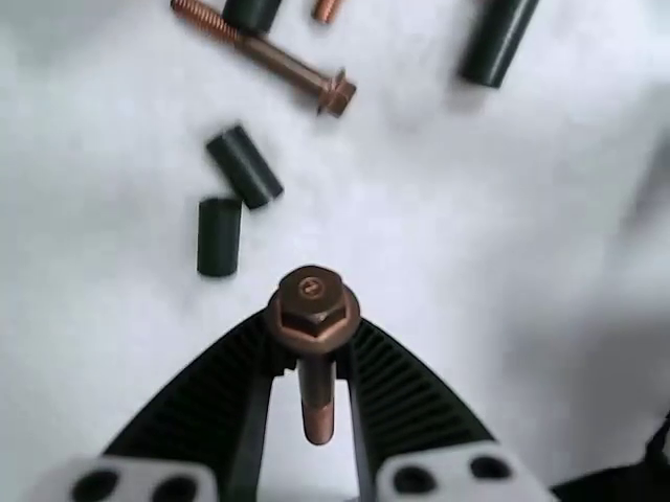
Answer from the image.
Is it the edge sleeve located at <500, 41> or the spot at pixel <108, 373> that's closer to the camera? edge sleeve located at <500, 41>
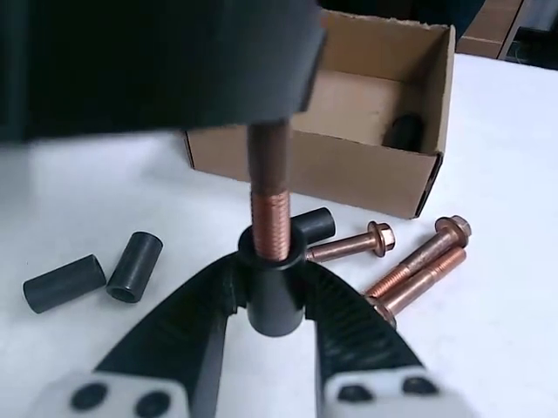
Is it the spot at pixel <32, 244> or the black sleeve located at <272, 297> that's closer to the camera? black sleeve located at <272, 297>
